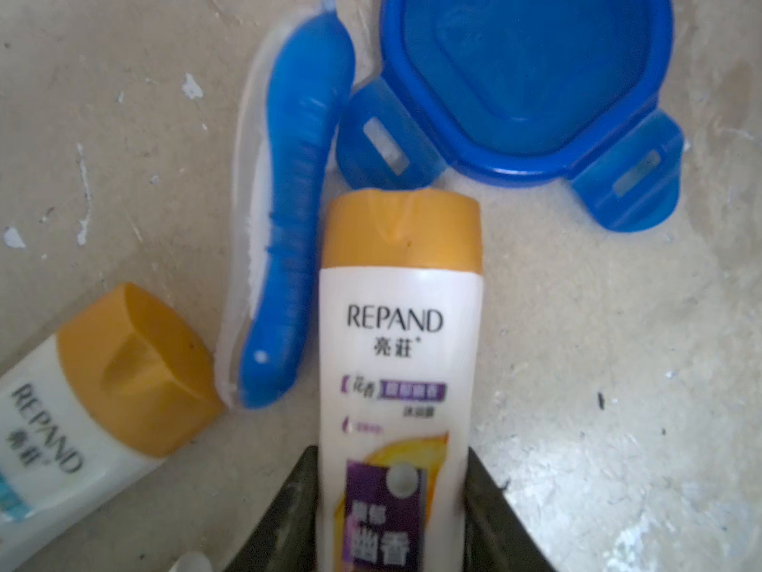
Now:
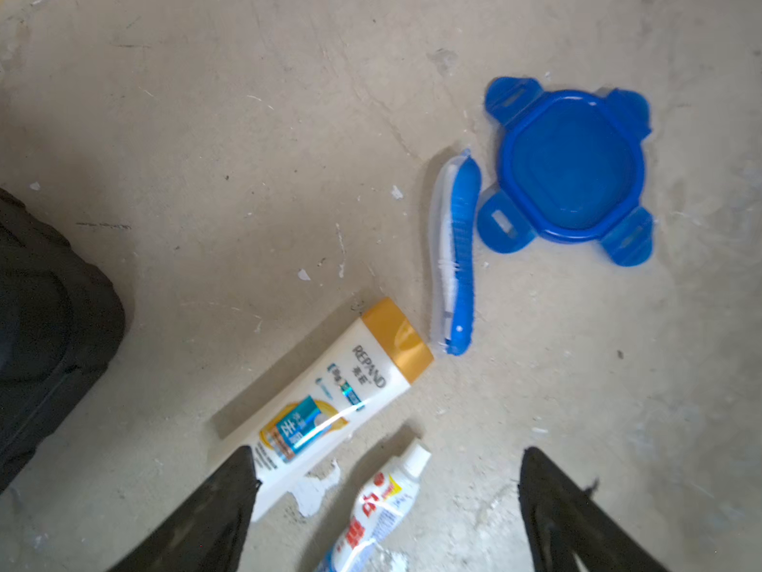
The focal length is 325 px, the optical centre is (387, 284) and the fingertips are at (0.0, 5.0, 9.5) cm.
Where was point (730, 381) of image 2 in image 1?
out of view
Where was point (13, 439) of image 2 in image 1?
out of view
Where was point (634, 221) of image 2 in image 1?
[643, 143]
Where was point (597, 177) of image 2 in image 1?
[576, 59]
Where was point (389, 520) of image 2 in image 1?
out of view
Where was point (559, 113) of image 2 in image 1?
out of view
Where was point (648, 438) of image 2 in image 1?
[644, 561]
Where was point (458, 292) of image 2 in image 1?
[273, 279]
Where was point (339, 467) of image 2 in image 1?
out of view
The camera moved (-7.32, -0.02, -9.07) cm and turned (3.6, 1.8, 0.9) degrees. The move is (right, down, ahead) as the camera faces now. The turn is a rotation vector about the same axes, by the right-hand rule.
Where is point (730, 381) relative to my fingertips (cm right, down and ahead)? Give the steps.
In image 1: out of view, so can't triangulate
Depth ≈ 18.9 cm
Right of the camera ≈ 20.0 cm
Down from the camera ≈ 5.3 cm
Offset = (right, down, depth) - fingertips = (20.0, 5.3, 18.9) - (0.0, 5.0, 9.5) = (20.0, 0.3, 9.4) cm
Is that point where the fingertips would close? no
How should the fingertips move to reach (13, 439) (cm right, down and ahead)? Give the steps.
In image 1: out of view, so can't triangulate
Depth ≈ 14.3 cm
Right of the camera ≈ -16.5 cm
Down from the camera ≈ 6.4 cm
Offset = (right, down, depth) - fingertips = (-16.5, 6.4, 14.3) - (0.0, 5.0, 9.5) = (-16.5, 1.4, 4.8) cm
Is that point where the fingertips would close? no
